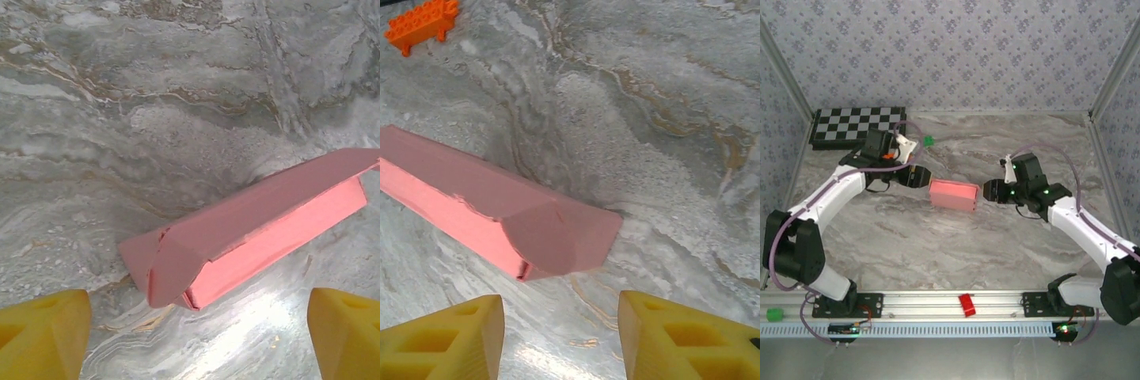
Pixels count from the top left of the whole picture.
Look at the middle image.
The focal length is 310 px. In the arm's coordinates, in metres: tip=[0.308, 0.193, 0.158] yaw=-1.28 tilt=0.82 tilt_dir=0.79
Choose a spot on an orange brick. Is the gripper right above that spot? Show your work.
Orange brick: pixel (423, 24)
Where the gripper would land: (654, 285)
Gap right in the image: about -0.233 m
Gap up in the image: about 0.299 m
Image right, in the arm's axes = (cos(yaw), sin(yaw)) = (cos(-1.28), sin(-1.28)) = (0.287, -0.958)
Image up, in the arm's axes = (-sin(yaw), cos(yaw)) = (0.958, 0.287)
Move = gap right * image right + gap up * image up = -0.233 * (0.287, -0.958) + 0.299 * (0.958, 0.287) = (0.220, 0.309) m
Goal = tip + move = (0.308, 0.193) + (0.220, 0.309) = (0.528, 0.502) m
Distance to move = sqrt(0.220^2 + 0.309^2) = 0.379 m
Lined up (within 0.02 m)? 0.379 >= 0.02, so no
